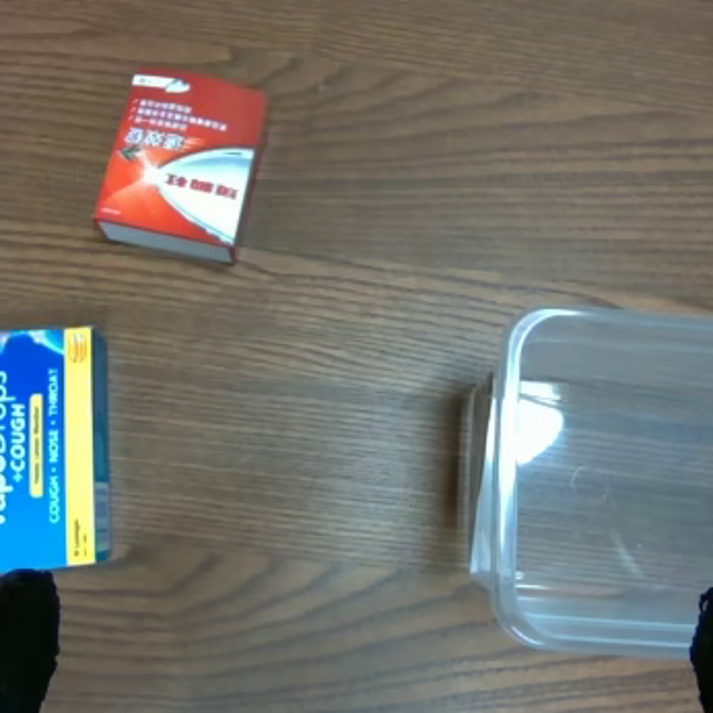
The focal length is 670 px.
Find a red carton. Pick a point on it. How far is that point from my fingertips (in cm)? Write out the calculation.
Where the fingertips would meet: pixel (367, 609), depth ≈ 9.5 cm
Red carton: pixel (186, 155), depth ≈ 33.6 cm
Forward = object depth − fingertip depth = 33.6 − 9.5 = 24.1 cm
Right of the fingertips ≈ -9.3 cm
Down from the fingertips ≈ -14.3 cm
Distance = √(forward² + right² + down²) = √(24.1² + (-9.3)² + (-14.3)²) = 29.5 cm
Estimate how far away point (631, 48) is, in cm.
41.3
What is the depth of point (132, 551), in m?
0.329
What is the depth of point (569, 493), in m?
0.355
